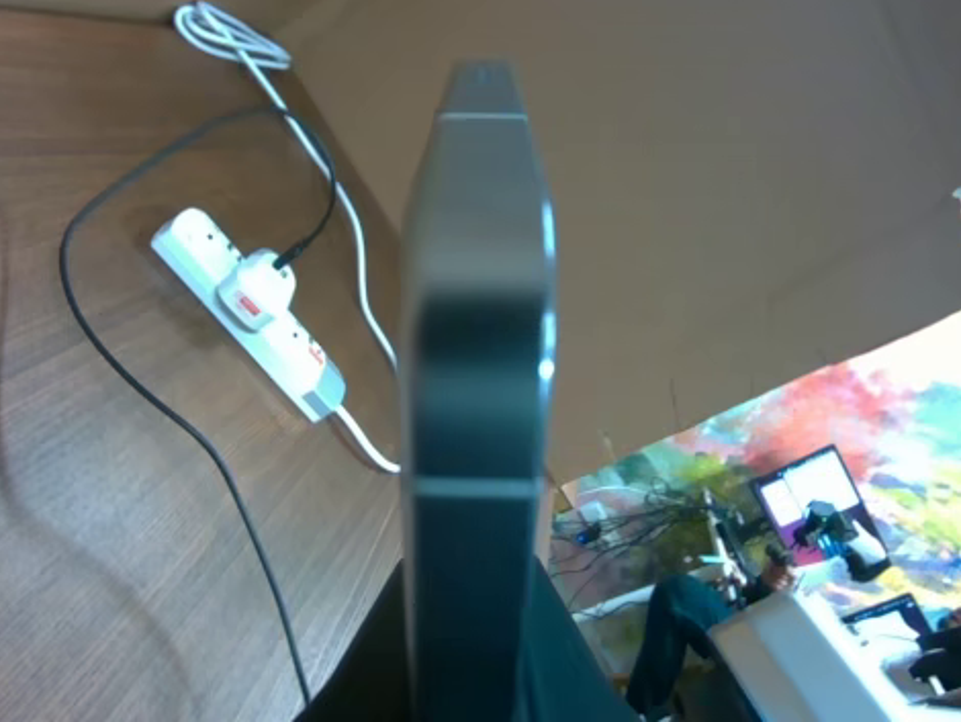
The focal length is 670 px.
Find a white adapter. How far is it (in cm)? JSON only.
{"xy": [236, 283], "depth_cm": 50.5}
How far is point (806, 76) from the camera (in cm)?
77.3
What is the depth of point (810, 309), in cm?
88.9
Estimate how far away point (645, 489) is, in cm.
249.3
